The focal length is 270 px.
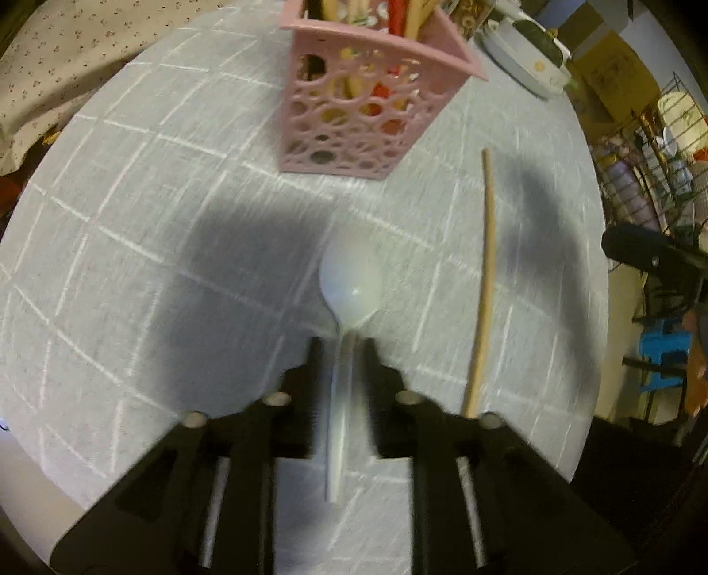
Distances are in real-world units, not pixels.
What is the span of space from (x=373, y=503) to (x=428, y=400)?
0.350 ft

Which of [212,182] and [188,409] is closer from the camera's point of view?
[188,409]

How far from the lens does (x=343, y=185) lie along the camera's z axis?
0.156m

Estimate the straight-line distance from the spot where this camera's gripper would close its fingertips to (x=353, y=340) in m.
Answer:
0.010

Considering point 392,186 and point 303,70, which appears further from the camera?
point 392,186

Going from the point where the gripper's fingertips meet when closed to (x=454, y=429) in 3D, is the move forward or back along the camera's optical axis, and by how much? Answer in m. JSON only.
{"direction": "back", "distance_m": 0.063}

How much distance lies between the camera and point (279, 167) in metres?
0.144

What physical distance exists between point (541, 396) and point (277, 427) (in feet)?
0.705

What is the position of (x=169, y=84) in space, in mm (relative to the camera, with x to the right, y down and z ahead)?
(-138, -155, 140)

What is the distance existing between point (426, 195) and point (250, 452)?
0.172 metres

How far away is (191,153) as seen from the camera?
0.446 feet

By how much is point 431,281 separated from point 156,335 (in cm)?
15.8

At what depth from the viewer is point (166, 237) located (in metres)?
0.124

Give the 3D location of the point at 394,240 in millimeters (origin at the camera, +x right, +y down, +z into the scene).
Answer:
(30, -23, 157)

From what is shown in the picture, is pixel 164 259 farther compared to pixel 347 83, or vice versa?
pixel 164 259

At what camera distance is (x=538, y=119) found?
0.259 metres

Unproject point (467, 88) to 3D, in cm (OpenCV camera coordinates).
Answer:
(13.9, -21.2, 22.2)

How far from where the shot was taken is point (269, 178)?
14.5cm

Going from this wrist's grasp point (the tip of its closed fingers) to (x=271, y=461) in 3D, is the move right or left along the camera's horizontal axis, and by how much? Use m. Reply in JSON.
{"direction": "left", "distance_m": 0.018}

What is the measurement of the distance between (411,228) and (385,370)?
97 millimetres

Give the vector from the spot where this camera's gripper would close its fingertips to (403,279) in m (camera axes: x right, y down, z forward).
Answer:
(0.035, -0.035, 0.023)

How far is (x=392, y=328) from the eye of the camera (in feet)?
0.479

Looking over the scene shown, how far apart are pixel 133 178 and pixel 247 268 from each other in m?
0.100

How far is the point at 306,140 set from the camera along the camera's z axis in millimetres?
122

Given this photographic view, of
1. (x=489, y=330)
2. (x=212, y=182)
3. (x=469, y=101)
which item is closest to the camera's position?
(x=212, y=182)

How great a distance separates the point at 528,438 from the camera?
0.506ft

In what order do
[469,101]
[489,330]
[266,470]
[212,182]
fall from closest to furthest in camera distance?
[266,470]
[212,182]
[489,330]
[469,101]
